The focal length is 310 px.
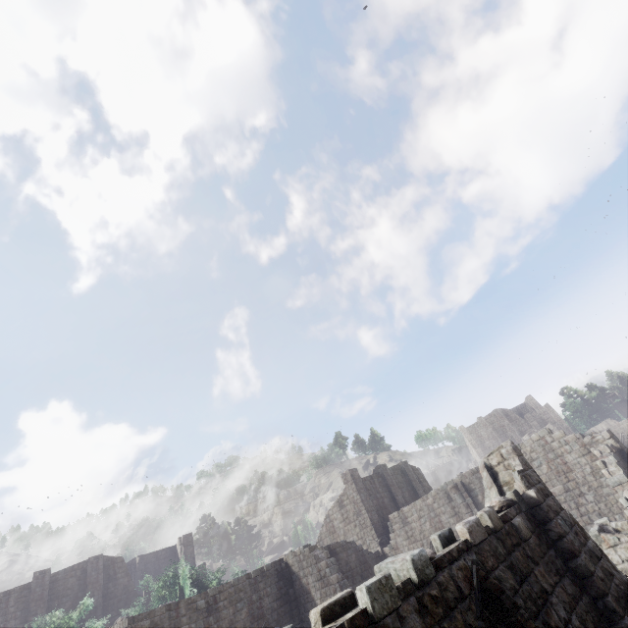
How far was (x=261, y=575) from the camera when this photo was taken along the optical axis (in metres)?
21.0

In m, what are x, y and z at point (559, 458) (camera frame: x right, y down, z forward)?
(15.25, 8.98, 19.48)

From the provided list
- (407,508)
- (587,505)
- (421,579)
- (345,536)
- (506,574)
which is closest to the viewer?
(421,579)

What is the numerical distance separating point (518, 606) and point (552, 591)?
5.36 ft

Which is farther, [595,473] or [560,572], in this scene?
[595,473]

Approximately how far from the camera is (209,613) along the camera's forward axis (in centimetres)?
1814

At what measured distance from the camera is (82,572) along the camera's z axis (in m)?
31.7

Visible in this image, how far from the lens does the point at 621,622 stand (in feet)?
21.0

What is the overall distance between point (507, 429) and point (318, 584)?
72211 millimetres

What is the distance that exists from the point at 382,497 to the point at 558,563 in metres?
28.3

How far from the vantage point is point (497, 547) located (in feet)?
20.0

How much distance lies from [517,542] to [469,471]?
19.1 meters

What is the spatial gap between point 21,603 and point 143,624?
24461 millimetres

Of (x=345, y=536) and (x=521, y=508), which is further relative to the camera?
(x=345, y=536)

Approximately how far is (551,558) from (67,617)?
34242 millimetres

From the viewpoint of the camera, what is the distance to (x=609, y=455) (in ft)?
55.2

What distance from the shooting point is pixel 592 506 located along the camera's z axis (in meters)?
18.0

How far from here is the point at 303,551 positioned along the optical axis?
2100cm

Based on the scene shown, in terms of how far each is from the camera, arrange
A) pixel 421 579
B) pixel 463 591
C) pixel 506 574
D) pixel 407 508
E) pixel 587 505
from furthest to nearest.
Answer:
pixel 407 508 → pixel 587 505 → pixel 506 574 → pixel 463 591 → pixel 421 579

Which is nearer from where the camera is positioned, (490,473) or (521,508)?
(521,508)

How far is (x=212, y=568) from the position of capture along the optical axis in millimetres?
70188

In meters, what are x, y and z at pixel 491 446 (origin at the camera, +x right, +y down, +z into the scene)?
(41.85, 31.41, 74.19)

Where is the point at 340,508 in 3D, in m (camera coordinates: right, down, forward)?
(2.70, 19.52, 31.47)
